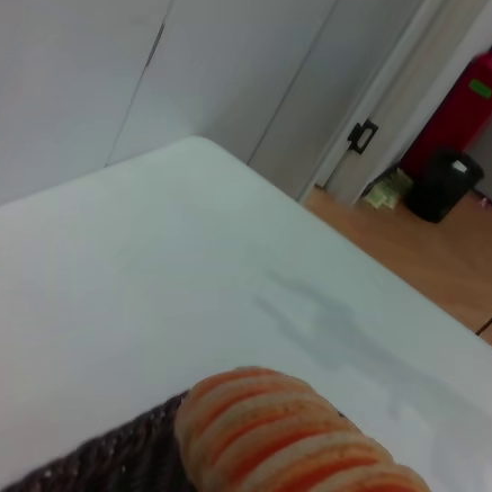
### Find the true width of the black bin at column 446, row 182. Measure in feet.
approx. 0.6ft

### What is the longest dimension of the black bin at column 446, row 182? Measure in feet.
approx. 0.9ft

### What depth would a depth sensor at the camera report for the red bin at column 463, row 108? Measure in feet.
approx. 8.6ft

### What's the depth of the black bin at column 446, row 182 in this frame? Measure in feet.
approx. 8.4ft

